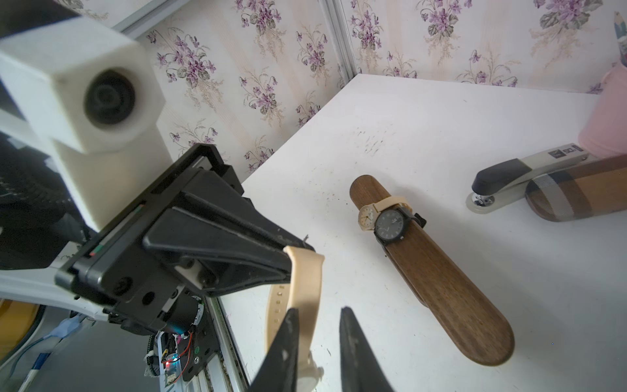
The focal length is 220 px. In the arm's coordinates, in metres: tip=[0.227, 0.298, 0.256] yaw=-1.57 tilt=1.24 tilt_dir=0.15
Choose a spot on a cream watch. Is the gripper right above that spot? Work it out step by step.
Cream watch: pixel (299, 294)
Going straight down, the gripper lands at: (317, 320)
Offset right in the picture ≈ -0.006 m
Offset up in the picture ≈ 0.009 m
Picture right, in the arm's axes = (cos(yaw), sin(yaw)) = (cos(-1.57), sin(-1.57)) = (0.001, -1.000)
Picture up, in the arm's axes = (-sin(yaw), cos(yaw)) = (1.000, 0.001)
Move = offset right × picture right + offset up × picture up = -0.006 × (0.001, -1.000) + 0.009 × (1.000, 0.001) = (0.009, 0.006) m
Target = tip + move = (0.227, 0.298) + (0.009, 0.006) = (0.236, 0.304) m
Distance to move = √(0.009² + 0.006²) = 0.011 m
Lined up (within 0.02 m)? 0.011 < 0.02, so yes
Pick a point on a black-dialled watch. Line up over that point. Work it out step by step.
Black-dialled watch: pixel (395, 218)
Going straight down, the gripper lands at: (317, 320)
Offset right in the picture ≈ 0.043 m
Offset up in the picture ≈ 0.146 m
Picture right, in the arm's axes = (cos(yaw), sin(yaw)) = (cos(-1.57), sin(-1.57)) = (0.001, -1.000)
Picture up, in the arm's axes = (-sin(yaw), cos(yaw)) = (1.000, 0.001)
Move = offset right × picture right + offset up × picture up = 0.043 × (0.001, -1.000) + 0.146 × (1.000, 0.001) = (0.146, -0.043) m
Target = tip + move = (0.227, 0.298) + (0.146, -0.043) = (0.373, 0.255) m
Distance to move = √(0.146² + (-0.043)²) = 0.152 m
Lined up before moving (within 0.02 m)? 0.152 ≥ 0.02, so no
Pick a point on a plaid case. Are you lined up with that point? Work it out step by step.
Plaid case: pixel (560, 193)
Going straight down, the gripper lands at: (317, 320)
Offset right in the picture ≈ 0.242 m
Offset up in the picture ≈ 0.164 m
Picture right, in the arm's axes = (cos(yaw), sin(yaw)) = (cos(-1.57), sin(-1.57)) = (0.001, -1.000)
Picture up, in the arm's axes = (-sin(yaw), cos(yaw)) = (1.000, 0.001)
Move = offset right × picture right + offset up × picture up = 0.242 × (0.001, -1.000) + 0.164 × (1.000, 0.001) = (0.164, -0.242) m
Target = tip + move = (0.227, 0.298) + (0.164, -0.242) = (0.391, 0.056) m
Distance to move = √(0.164² + (-0.242)²) = 0.292 m
Lined up (within 0.02 m)? 0.292 ≥ 0.02, so no
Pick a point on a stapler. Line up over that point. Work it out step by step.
Stapler: pixel (499, 184)
Going straight down, the gripper lands at: (317, 320)
Offset right in the picture ≈ 0.184 m
Offset up in the picture ≈ 0.186 m
Picture right, in the arm's axes = (cos(yaw), sin(yaw)) = (cos(-1.57), sin(-1.57)) = (0.001, -1.000)
Picture up, in the arm's axes = (-sin(yaw), cos(yaw)) = (1.000, 0.001)
Move = offset right × picture right + offset up × picture up = 0.184 × (0.001, -1.000) + 0.186 × (1.000, 0.001) = (0.186, -0.184) m
Target = tip + move = (0.227, 0.298) + (0.186, -0.184) = (0.413, 0.114) m
Distance to move = √(0.186² + (-0.184)²) = 0.262 m
Lined up before moving (within 0.02 m)? 0.262 ≥ 0.02, so no
